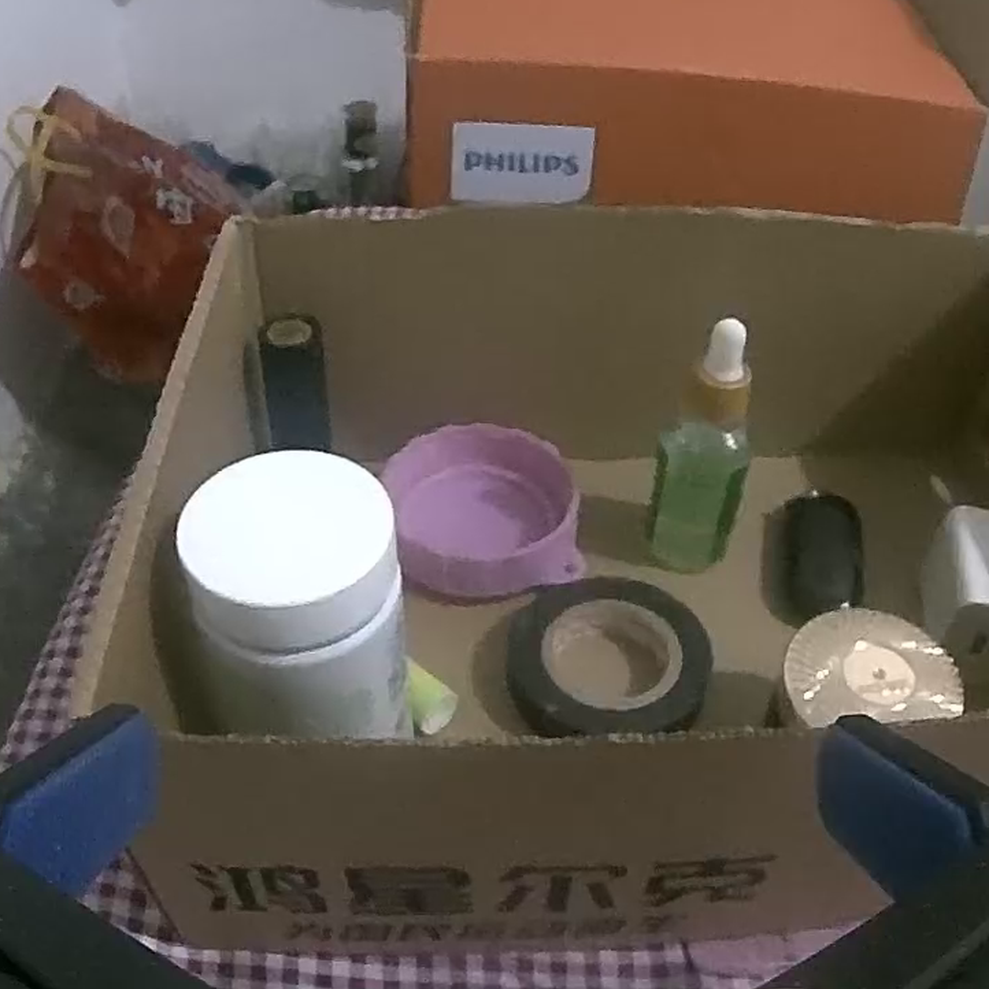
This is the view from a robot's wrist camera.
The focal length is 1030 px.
- please estimate depth for the brown cardboard box at pixel x=625, y=25
A rough figure will do.
- 69 cm.
- please estimate depth for the green dropper bottle
A rough figure will do.
- 34 cm.
- please estimate depth for the white-capped plastic jar
A rough figure will do.
- 23 cm.
- Determine whether the green dropper bottle is wider than 4.3 cm. True or false?
- False.
